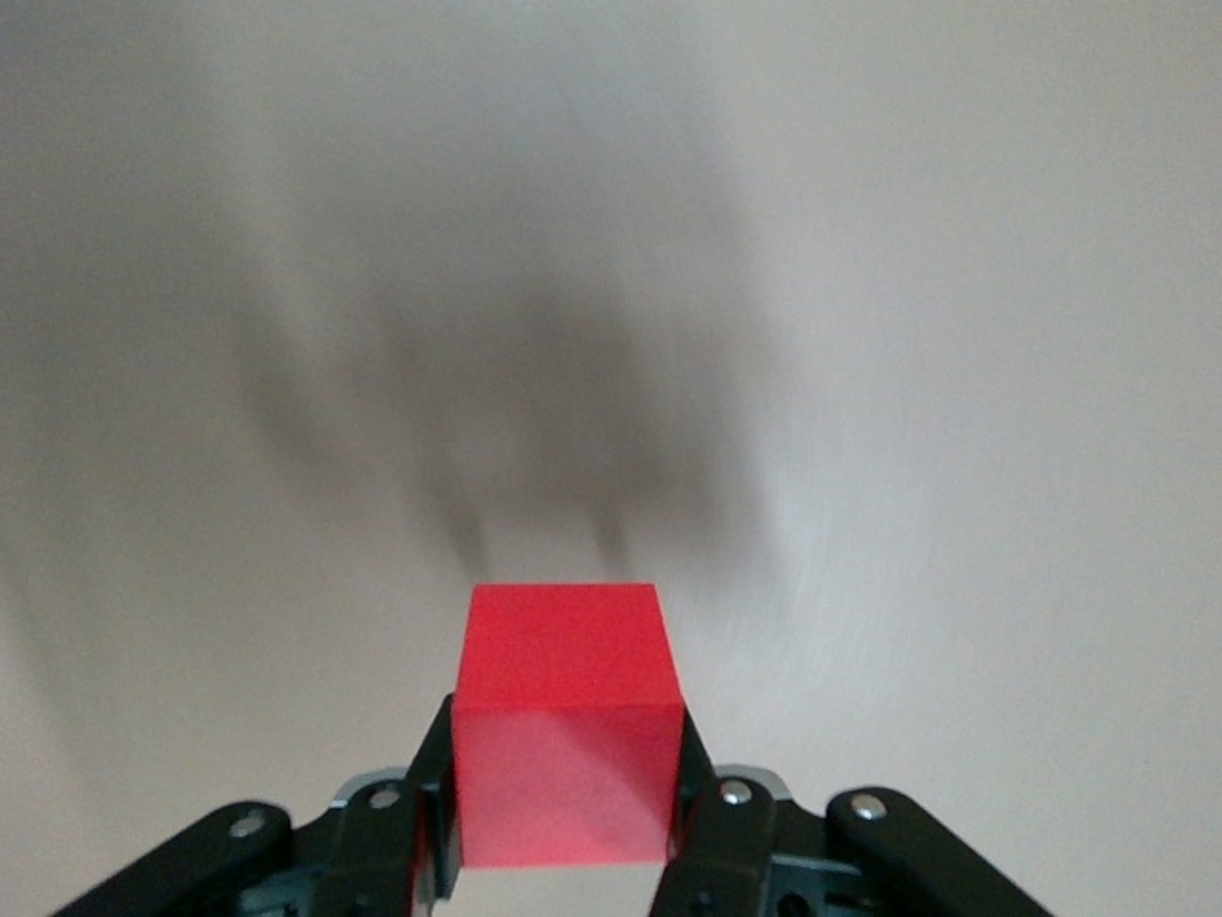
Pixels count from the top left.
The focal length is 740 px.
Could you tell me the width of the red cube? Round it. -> Approximately 4 cm
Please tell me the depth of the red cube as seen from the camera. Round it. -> Approximately 12 cm
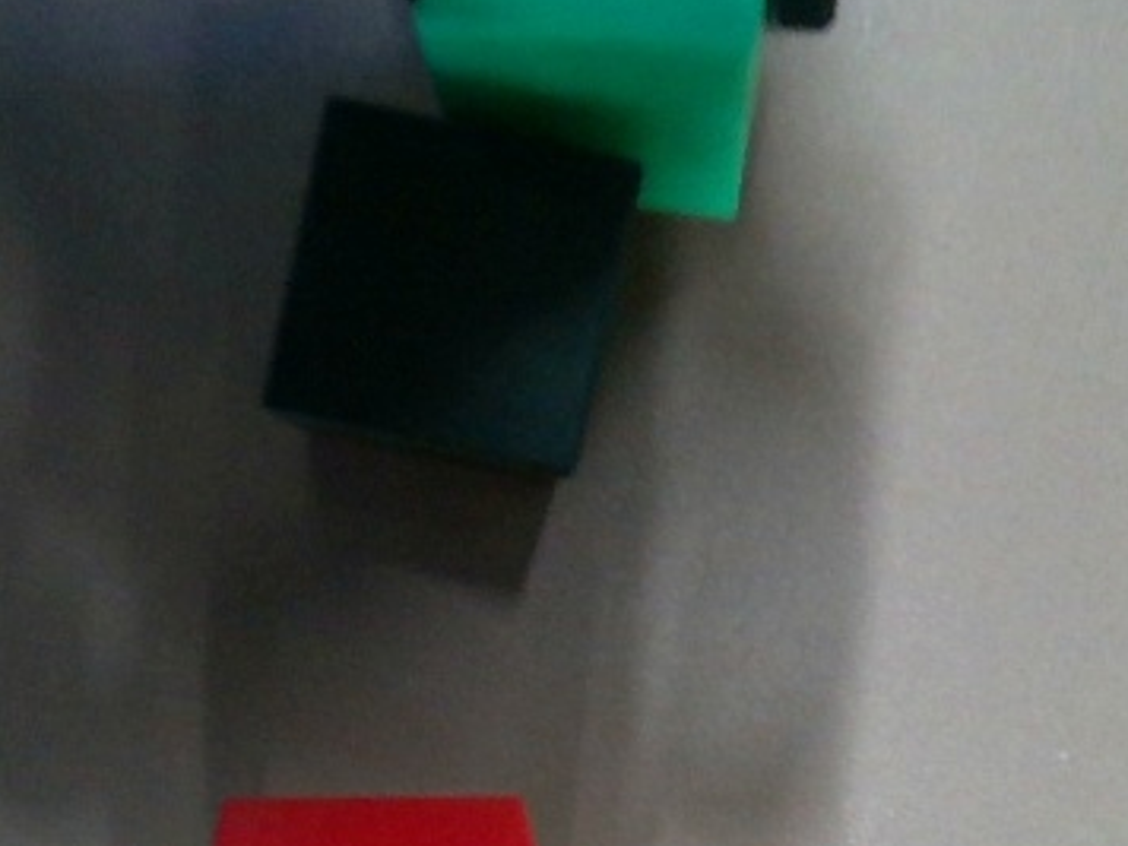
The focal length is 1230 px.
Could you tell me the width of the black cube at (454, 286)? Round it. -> Approximately 4 cm
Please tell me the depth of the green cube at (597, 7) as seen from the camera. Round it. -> Approximately 13 cm
